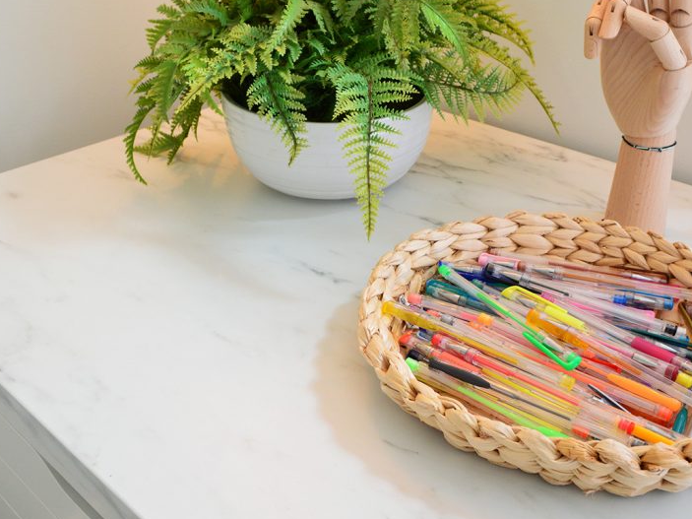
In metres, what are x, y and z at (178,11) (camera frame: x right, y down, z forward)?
(-0.17, -0.25, 0.75)

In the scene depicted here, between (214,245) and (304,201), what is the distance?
0.12 m

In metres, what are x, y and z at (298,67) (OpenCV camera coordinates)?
(-0.04, -0.18, 0.70)

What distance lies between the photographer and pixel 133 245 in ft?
2.48

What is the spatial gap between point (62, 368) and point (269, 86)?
298 mm

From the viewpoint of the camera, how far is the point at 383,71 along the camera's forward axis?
671mm

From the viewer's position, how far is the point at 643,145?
666 mm

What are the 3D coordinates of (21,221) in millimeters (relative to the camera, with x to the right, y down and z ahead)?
(-340, -41, 803)

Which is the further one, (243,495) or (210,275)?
(210,275)

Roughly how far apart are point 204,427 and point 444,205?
1.22ft

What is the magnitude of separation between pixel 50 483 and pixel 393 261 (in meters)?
0.37

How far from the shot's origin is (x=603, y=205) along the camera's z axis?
0.79 m

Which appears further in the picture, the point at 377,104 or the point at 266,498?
the point at 377,104

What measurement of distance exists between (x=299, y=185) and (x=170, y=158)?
19cm

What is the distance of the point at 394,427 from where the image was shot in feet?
1.78

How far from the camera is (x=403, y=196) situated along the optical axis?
0.82 m

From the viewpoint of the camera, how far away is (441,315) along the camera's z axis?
0.61 meters

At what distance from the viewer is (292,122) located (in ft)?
2.24

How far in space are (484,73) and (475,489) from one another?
0.42 m

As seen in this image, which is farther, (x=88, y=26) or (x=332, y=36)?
(x=88, y=26)

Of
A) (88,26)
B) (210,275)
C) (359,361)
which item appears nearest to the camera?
(359,361)

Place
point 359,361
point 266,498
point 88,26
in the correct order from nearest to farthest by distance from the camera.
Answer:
point 266,498 → point 359,361 → point 88,26

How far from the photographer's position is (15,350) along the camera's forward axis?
631mm
